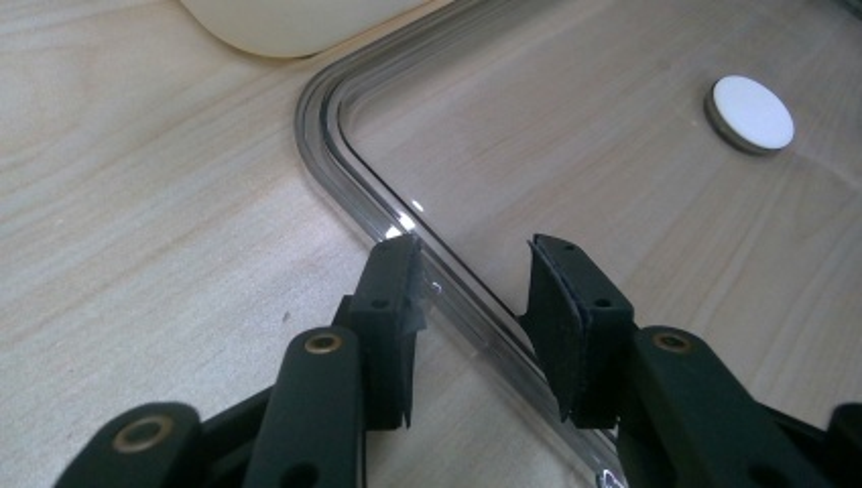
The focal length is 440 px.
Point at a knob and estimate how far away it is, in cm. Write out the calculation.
Position in the image: (753, 112)
Edges: (715, 81), (782, 149)
Apparent size = √((782 - 715)² + (149 - 81)²) = 95 px
Real size ≈ 3.6 cm
Distance = focal length × real size / apparent size = 440 × 3.6 / 95 = 16.7 cm
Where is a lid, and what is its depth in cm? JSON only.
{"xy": [570, 131], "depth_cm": 15.2}
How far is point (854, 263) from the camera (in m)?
0.161
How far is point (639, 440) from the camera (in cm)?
6.6
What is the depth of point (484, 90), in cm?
15.0
